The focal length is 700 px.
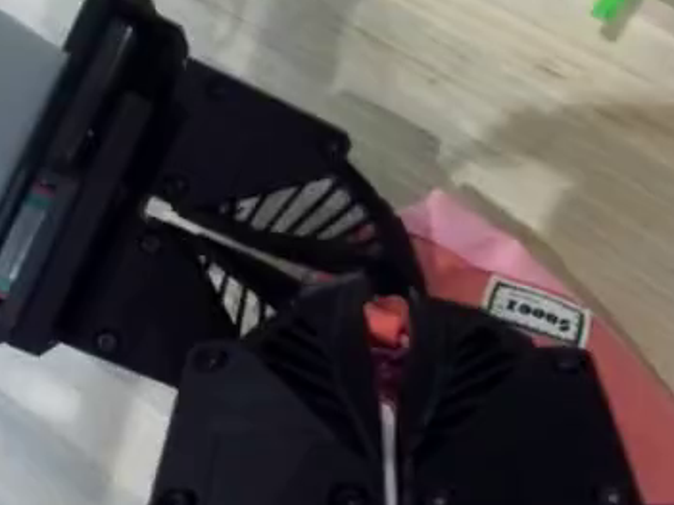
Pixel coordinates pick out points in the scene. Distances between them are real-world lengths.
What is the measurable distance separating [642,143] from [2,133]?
0.232 metres

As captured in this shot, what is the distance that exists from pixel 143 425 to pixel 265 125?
21.9 cm

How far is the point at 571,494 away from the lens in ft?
0.372

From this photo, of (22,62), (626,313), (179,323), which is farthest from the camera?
(626,313)

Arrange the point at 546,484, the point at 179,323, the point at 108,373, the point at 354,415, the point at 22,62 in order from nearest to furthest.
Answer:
1. the point at 546,484
2. the point at 354,415
3. the point at 22,62
4. the point at 179,323
5. the point at 108,373

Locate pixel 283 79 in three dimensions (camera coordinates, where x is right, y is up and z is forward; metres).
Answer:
(-0.024, 0.079, 0.323)

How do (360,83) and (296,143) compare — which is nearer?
(296,143)

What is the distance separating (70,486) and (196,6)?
0.831ft

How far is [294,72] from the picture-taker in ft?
1.055

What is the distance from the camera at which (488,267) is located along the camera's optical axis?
0.848 feet

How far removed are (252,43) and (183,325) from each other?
0.572 feet

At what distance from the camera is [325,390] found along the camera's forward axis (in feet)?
0.470

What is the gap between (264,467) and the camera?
0.392 feet

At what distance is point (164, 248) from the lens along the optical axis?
0.195 meters

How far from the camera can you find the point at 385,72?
12.18 inches

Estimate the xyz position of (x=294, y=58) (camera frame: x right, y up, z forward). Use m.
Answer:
(-0.019, 0.088, 0.321)

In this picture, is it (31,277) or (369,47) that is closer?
(31,277)

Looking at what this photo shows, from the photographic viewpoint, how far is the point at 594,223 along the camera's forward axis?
0.950 feet

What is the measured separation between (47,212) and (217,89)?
5.5cm

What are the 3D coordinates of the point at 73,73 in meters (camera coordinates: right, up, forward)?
(-0.066, 0.045, 0.182)

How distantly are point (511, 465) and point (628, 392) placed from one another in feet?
0.541

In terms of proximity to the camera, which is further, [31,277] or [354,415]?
[31,277]

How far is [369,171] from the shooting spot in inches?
12.43
